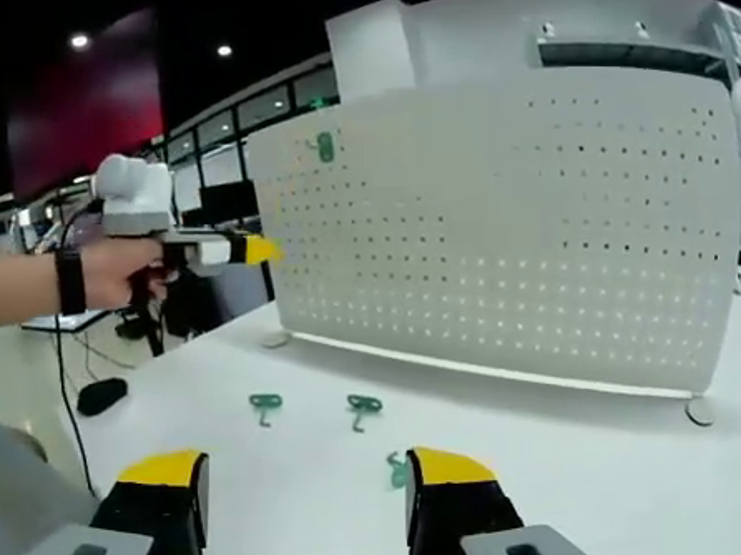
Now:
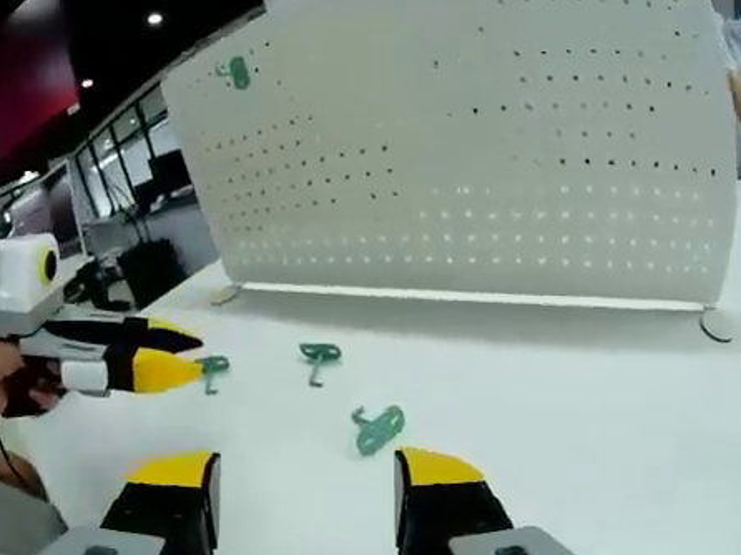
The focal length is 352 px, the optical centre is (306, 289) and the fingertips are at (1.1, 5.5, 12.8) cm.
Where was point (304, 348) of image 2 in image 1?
[352, 398]
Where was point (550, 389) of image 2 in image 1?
[546, 453]
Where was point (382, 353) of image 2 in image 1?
[413, 411]
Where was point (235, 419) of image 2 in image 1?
[281, 452]
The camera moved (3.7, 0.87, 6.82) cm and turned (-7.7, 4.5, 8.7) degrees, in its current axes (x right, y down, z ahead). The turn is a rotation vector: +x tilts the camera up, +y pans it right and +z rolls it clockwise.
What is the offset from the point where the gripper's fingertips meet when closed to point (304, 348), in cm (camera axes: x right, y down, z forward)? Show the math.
Match in image 1: (352, 398)
Lens distortion: too large to triangulate
Depth ≈ 35.1 cm
Right of the camera = (x - centre x) * depth / focal length = (304 - 306) * 35.1 / 352 = -0.2 cm
Down from the camera = (y - centre y) * depth / focal length = (348 - 289) * 35.1 / 352 = 5.9 cm
From the fingertips = (right, down, depth) - fingertips = (-0.2, 5.9, 35.1) - (1.1, 5.5, 12.8) = (-1.3, 0.4, 22.3) cm
Between the fingers? no
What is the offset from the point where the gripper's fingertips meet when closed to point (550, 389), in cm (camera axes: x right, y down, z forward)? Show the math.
Match in image 1: (546, 453)
Lens distortion: too large to triangulate
Depth ≈ 22.2 cm
Right of the camera ≈ 19.5 cm
Down from the camera ≈ 8.0 cm
From the fingertips = (right, down, depth) - fingertips = (19.5, 8.0, 22.2) - (1.1, 5.5, 12.8) = (18.4, 2.5, 9.4) cm
Between the fingers? no
